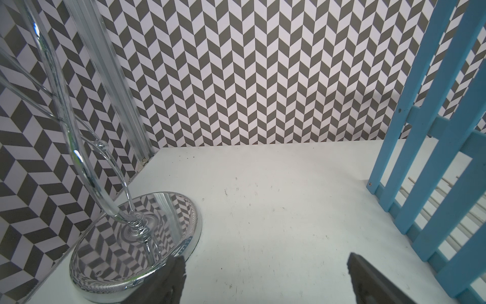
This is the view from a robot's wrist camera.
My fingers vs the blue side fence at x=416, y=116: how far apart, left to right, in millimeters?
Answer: 203 mm right, more or less.
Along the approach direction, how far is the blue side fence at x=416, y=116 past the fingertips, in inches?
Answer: About 6.1 in.
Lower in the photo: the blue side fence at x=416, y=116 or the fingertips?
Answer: The fingertips are lower in the photo.
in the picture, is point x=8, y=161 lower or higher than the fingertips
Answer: Point x=8, y=161 is higher in the picture.
